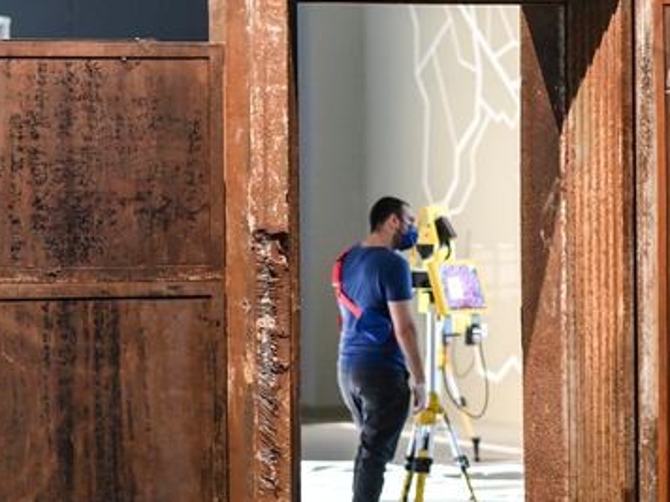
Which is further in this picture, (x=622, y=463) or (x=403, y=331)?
(x=403, y=331)

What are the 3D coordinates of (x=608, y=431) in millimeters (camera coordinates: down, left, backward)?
(569, -862, -7732)

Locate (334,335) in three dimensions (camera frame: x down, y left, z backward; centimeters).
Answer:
(69, 1, -2009)

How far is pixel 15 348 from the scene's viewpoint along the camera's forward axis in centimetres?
739

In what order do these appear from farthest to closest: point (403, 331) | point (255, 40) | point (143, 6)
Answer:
1. point (143, 6)
2. point (403, 331)
3. point (255, 40)

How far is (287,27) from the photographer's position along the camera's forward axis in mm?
7295

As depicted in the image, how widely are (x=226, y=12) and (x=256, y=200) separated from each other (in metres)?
0.59

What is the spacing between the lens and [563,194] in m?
8.00

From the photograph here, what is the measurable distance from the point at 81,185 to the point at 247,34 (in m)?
0.69

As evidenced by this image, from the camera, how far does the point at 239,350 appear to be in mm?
7446

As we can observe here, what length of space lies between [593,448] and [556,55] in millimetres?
1288

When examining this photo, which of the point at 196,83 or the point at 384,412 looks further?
the point at 384,412

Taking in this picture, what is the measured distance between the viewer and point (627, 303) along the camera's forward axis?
7.69 m

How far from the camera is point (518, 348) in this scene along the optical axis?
56.2 ft

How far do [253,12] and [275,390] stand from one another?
3.71 ft

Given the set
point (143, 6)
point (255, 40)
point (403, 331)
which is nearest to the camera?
point (255, 40)

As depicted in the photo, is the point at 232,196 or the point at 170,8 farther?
the point at 170,8

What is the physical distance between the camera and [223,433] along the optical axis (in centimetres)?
755

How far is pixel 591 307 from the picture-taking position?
781cm

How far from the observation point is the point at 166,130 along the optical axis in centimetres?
750

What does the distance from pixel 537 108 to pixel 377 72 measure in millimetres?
11632

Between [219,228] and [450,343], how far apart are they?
34.1ft

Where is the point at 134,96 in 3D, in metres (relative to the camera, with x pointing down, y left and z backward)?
(-0.47, 0.61, -7.48)
